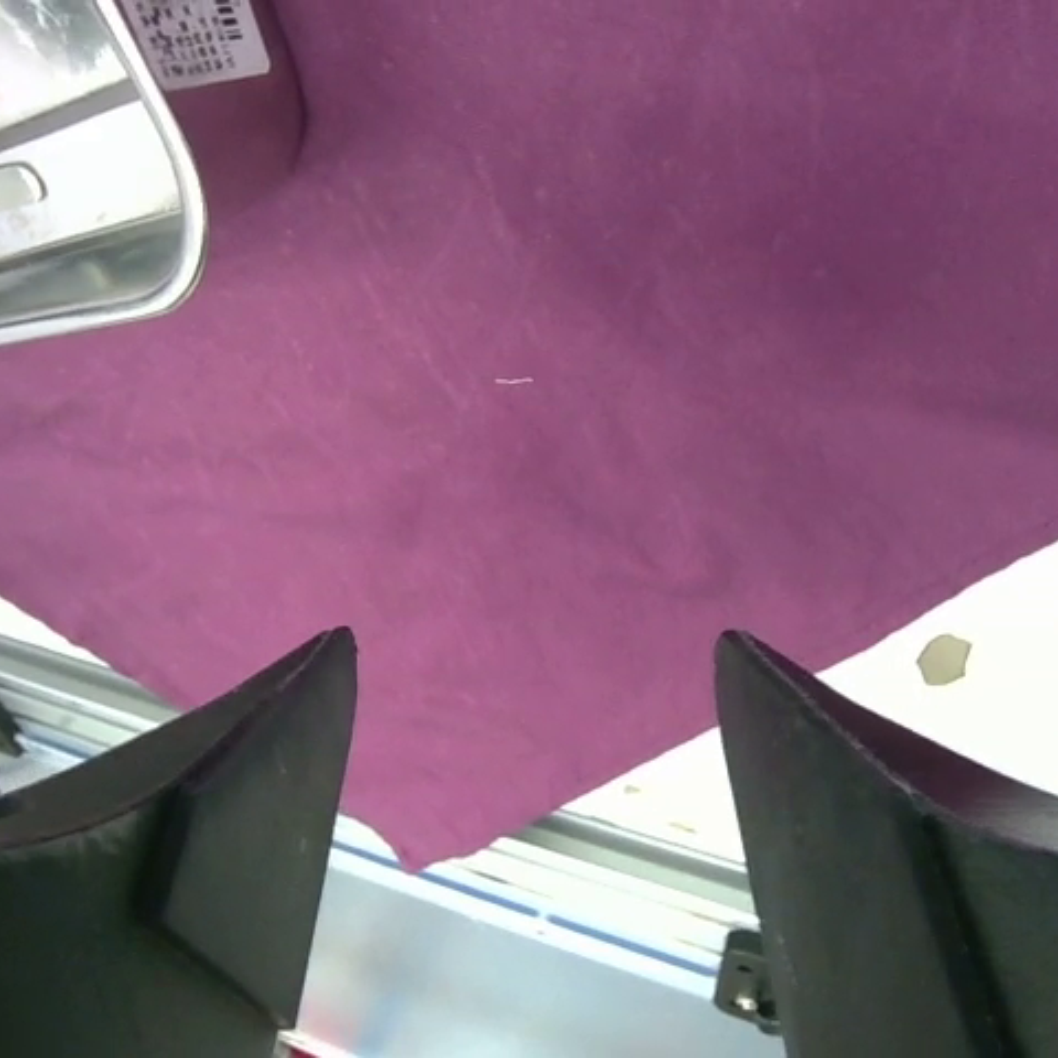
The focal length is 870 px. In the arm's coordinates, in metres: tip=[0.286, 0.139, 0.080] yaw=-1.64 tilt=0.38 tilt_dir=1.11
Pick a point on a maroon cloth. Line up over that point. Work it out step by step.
Maroon cloth: pixel (856, 281)
Going straight down, the gripper lands at: (644, 427)
Error right in the picture: about 0.038 m
Error up in the picture: about 0.042 m
Picture right, in the arm's axes = (cos(yaw), sin(yaw)) = (cos(-1.64), sin(-1.64)) = (-0.069, -0.998)
Picture up, in the arm's axes = (-sin(yaw), cos(yaw)) = (0.998, -0.069)
Move = error right * picture right + error up * picture up = 0.038 * (-0.069, -0.998) + 0.042 * (0.998, -0.069) = (0.039, -0.041) m
Goal = tip + move = (0.286, 0.139) + (0.039, -0.041) = (0.325, 0.098) m
Length of the move = sqrt(0.039^2 + (-0.041)^2) = 0.057 m
Already lined up (within 0.02 m)? 0.057 >= 0.02, so no
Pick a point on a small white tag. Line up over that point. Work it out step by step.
Small white tag: pixel (199, 42)
Going straight down, the gripper lands at: (644, 427)
Error right in the picture: about -0.079 m
Error up in the picture: about 0.078 m
Picture right, in the arm's axes = (cos(yaw), sin(yaw)) = (cos(-1.64), sin(-1.64)) = (-0.069, -0.998)
Picture up, in the arm's axes = (-sin(yaw), cos(yaw)) = (0.998, -0.069)
Move = error right * picture right + error up * picture up = -0.079 * (-0.069, -0.998) + 0.078 * (0.998, -0.069) = (0.083, 0.073) m
Goal = tip + move = (0.286, 0.139) + (0.083, 0.073) = (0.369, 0.212) m
Length of the move = sqrt(0.083^2 + 0.073^2) = 0.111 m
Already lined up (within 0.02 m)? 0.111 >= 0.02, so no
